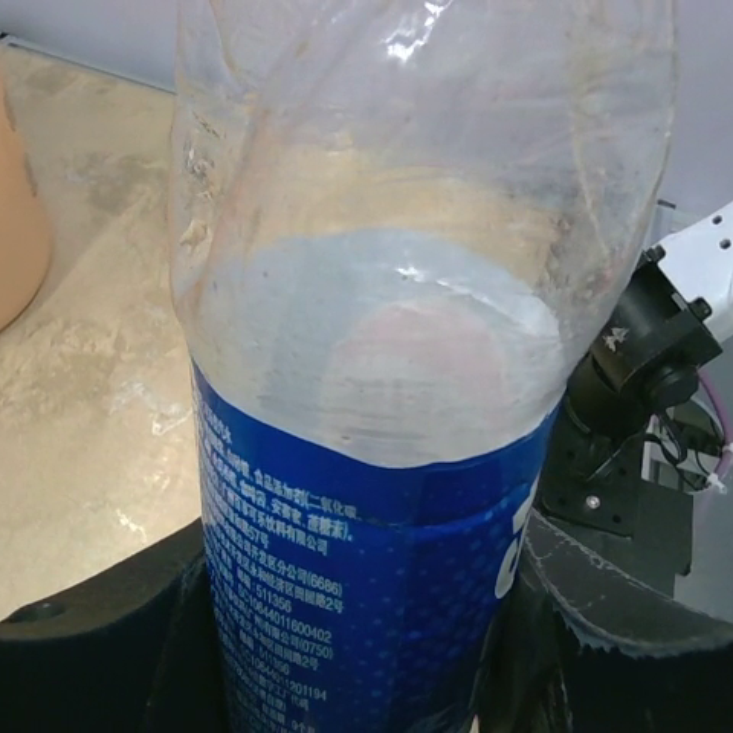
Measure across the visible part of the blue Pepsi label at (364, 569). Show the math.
Physical size: about 4.1 cm
Edge pixels: (207, 550), (508, 588)
Size in pixels = sqrt((508 - 207)^2 + (588 - 550)^2) = 303 px
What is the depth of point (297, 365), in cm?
6.8
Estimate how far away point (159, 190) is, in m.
0.608
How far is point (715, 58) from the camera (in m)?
0.570
